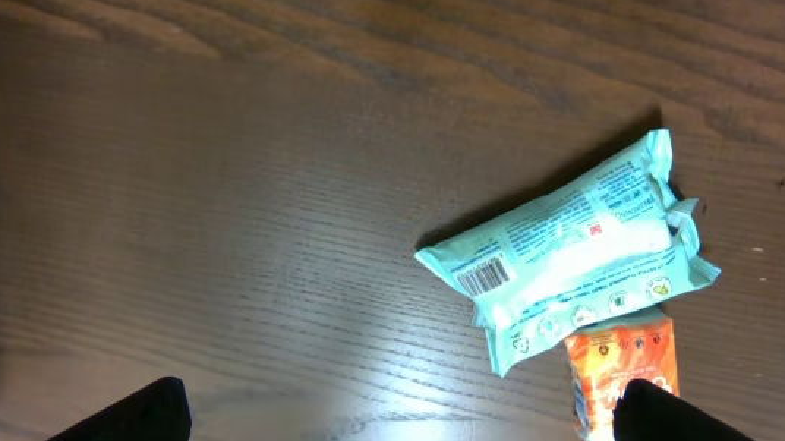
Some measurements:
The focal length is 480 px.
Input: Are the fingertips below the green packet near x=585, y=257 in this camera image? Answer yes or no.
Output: Yes
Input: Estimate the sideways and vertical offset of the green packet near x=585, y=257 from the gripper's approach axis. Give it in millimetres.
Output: 91 millimetres to the right, 37 millimetres down
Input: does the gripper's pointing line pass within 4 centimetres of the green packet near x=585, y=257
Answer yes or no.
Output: No
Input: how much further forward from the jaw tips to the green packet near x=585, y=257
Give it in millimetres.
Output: ~131 millimetres
